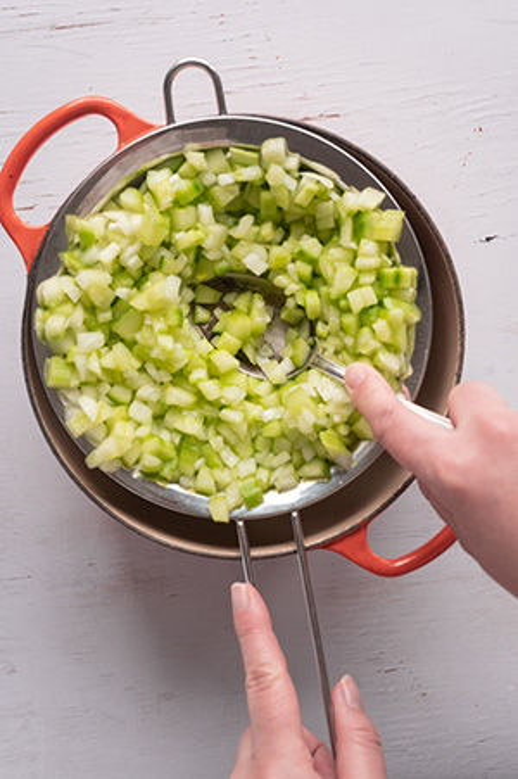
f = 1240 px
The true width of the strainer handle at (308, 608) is 2.9 centimetres.
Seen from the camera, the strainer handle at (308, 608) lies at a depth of 57.7 centimetres.
